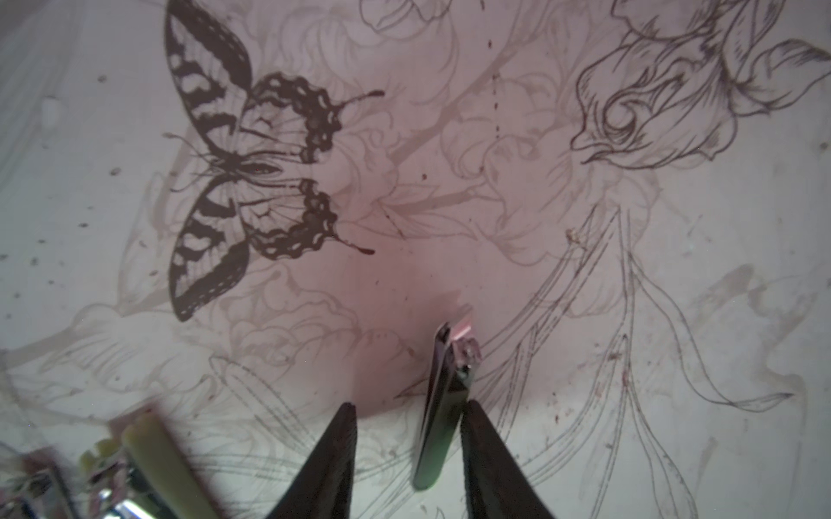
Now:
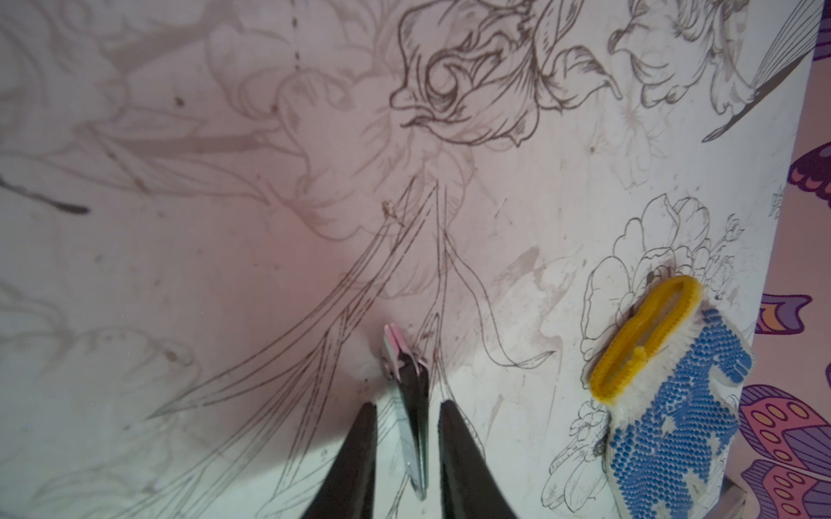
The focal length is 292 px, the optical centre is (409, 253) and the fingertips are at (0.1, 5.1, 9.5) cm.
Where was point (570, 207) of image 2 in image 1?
[796, 217]
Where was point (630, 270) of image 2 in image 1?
out of view
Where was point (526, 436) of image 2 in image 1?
[757, 500]
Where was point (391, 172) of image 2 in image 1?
[573, 204]
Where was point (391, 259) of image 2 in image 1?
[575, 280]
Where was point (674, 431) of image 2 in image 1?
out of view
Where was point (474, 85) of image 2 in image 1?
[653, 113]
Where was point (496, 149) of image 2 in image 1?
[684, 167]
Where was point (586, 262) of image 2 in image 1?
[828, 282]
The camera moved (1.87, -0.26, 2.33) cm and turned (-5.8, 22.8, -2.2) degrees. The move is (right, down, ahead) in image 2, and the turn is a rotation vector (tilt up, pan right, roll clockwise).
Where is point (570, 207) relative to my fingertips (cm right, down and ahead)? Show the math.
Same point in image 1: (796, 217)
Lens distortion: small
Without the rotation = (796, 217) rotated by (5.8, -22.8, 2.2) degrees = (582, 211)
Shift in x = 582 - 570 = 12 px
Pixels from centre = 582 - 409 = 173 px
Depth = (focal length * move right - pixels from centre * move ahead) / shift = (292 * 1.87 - 173 * 2.33) / 12 = (546.04 - 403.09) / 12 = 142.95 / 12 = 11.9 cm
Right of the camera: about 6.6 cm
Down from the camera: about -1.7 cm
From the fingertips = (right, down, depth) - fingertips = (6.6, -1.7, 11.9) - (0.1, 5.1, 9.5) = (6.5, -6.8, 2.4) cm
Between the fingers? no
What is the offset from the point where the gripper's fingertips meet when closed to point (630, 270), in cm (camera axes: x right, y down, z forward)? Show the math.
Same point in image 1: out of view, so can't triangulate
Estimated depth: about 14.0 cm
Right of the camera = (x - centre x) * depth / focal length = (630 - 409) * 14.0 / 292 = 10.6 cm
Down from the camera = (y - centre y) * depth / focal length = (270 - 253) * 14.0 / 292 = 0.8 cm
From the fingertips = (right, down, depth) - fingertips = (10.6, 0.8, 14.0) - (0.1, 5.1, 9.5) = (10.5, -4.3, 4.5) cm
Between the fingers? no
